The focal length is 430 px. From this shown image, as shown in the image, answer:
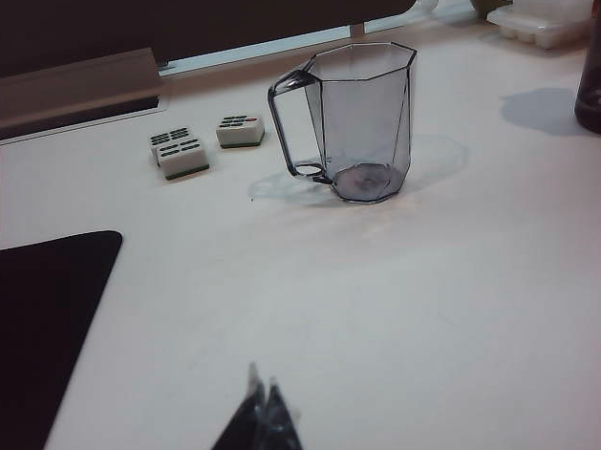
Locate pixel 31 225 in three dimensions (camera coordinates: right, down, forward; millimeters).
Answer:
(-242, 1, 396)

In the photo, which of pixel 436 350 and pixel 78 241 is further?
pixel 78 241

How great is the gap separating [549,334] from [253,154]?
307mm

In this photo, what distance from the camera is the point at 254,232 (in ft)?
1.107

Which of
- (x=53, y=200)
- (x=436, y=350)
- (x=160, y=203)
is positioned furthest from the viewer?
(x=53, y=200)

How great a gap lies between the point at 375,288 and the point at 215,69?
531 mm

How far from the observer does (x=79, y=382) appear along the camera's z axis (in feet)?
0.822

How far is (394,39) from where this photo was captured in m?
0.671

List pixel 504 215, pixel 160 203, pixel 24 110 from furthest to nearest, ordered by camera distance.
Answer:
1. pixel 24 110
2. pixel 160 203
3. pixel 504 215

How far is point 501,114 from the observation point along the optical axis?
1.405ft

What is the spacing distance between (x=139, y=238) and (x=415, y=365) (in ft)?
0.779

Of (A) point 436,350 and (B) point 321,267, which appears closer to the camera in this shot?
(A) point 436,350

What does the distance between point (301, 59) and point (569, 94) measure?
1.212 feet

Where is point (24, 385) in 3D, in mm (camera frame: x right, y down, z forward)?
(-159, 92, 252)

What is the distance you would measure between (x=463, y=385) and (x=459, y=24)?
63.2cm

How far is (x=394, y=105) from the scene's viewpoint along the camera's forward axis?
29.4 centimetres

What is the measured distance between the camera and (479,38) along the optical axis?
0.613 metres

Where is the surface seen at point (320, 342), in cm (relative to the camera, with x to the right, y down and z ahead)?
(1.1, 6.7, 24.7)

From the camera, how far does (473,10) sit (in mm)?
726

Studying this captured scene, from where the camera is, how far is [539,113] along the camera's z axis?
41.8cm

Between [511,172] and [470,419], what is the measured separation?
21.8 cm

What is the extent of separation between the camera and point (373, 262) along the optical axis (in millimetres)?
291
